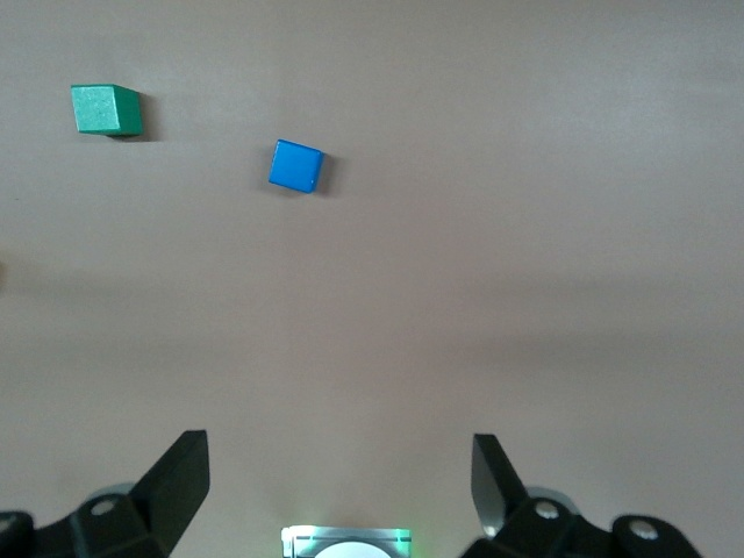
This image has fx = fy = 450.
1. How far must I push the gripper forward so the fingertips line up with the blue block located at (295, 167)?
The blue block located at (295, 167) lies ahead of the gripper tips, along the gripper axis, by 362 mm.
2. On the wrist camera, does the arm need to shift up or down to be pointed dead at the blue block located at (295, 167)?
To line up on the blue block located at (295, 167), the camera view shows the gripper should go up.
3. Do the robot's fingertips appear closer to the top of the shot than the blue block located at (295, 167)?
No.
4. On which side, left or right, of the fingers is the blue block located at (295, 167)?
The blue block located at (295, 167) lies to the gripper's left.
